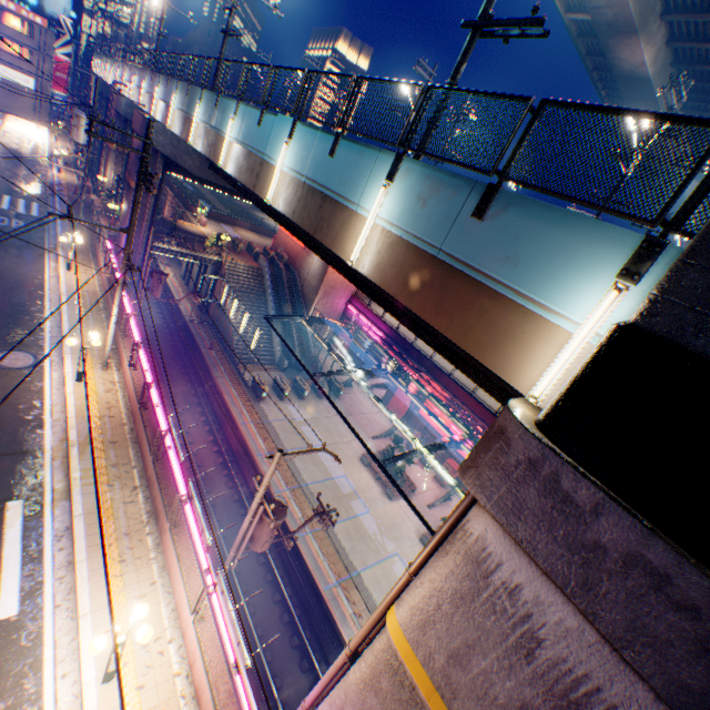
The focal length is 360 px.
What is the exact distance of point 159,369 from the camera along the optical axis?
28000mm

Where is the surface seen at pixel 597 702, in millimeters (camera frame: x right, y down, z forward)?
(2678, 3842, 3922)

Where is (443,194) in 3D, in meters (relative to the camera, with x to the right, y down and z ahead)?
(1.65, -2.99, 6.63)

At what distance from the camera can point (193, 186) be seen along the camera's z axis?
2368 inches

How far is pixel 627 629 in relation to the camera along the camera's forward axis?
3.71 metres

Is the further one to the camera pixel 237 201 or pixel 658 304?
pixel 237 201

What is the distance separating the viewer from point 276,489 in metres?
21.5

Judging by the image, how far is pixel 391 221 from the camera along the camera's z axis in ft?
24.8

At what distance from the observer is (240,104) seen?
1366 centimetres

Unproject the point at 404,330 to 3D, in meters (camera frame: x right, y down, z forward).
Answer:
(5.61, -2.84, 40.34)

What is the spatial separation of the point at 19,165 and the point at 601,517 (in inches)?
1932

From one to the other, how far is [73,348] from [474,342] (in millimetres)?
17245

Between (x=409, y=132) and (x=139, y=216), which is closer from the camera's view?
(x=409, y=132)

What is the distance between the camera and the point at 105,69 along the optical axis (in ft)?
146

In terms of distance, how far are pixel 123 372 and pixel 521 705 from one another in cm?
1691

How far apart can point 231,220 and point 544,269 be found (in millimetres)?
49258

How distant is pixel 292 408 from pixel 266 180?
20239 millimetres

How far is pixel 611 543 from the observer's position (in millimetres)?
3840

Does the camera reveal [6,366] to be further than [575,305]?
Yes

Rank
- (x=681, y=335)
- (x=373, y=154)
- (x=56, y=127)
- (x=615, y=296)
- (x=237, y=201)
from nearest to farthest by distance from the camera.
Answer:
(x=681, y=335)
(x=615, y=296)
(x=373, y=154)
(x=56, y=127)
(x=237, y=201)

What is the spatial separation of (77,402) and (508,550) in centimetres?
1513

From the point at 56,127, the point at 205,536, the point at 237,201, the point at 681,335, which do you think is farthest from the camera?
the point at 237,201

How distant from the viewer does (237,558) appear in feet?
35.7
